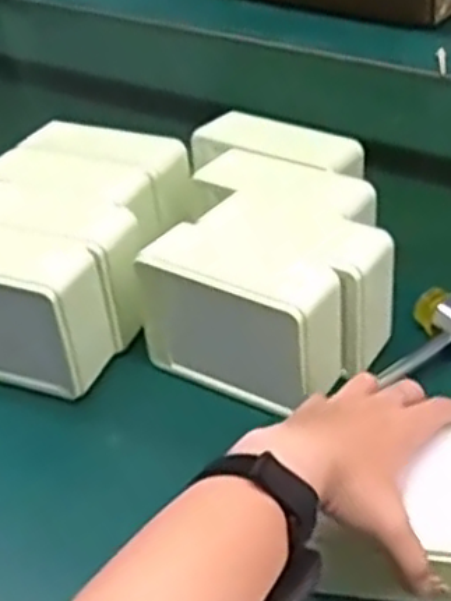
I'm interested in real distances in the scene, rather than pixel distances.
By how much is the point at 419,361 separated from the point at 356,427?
192 millimetres

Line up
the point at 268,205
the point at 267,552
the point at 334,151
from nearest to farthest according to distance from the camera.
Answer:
the point at 267,552, the point at 268,205, the point at 334,151

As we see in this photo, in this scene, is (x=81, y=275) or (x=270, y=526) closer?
(x=270, y=526)

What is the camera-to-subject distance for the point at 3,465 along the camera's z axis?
0.635 m

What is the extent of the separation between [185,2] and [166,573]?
1102 millimetres

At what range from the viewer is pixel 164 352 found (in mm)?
662

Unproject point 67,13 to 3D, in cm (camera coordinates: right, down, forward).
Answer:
(-23.9, -43.9, 140.5)

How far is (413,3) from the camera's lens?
3.832 ft

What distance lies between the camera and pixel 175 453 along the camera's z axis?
0.624m

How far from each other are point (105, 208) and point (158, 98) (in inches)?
21.19

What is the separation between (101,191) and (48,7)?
79.7 cm

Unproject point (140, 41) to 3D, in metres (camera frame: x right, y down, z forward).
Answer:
(-0.127, -0.394, 1.385)

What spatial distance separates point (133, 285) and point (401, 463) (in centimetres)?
24.8

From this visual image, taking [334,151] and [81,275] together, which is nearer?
[81,275]

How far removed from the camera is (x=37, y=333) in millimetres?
622

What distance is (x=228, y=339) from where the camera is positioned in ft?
2.021

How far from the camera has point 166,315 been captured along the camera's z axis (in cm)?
64.0

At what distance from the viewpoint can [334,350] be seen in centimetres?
63.8

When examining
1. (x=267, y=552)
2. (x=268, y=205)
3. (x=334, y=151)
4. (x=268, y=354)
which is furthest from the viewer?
(x=334, y=151)

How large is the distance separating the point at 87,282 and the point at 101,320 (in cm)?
4.0

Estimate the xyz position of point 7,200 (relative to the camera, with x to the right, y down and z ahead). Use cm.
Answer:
(-16.8, -7.7, 70.9)

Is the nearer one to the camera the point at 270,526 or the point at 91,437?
the point at 270,526

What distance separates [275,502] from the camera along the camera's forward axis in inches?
15.46
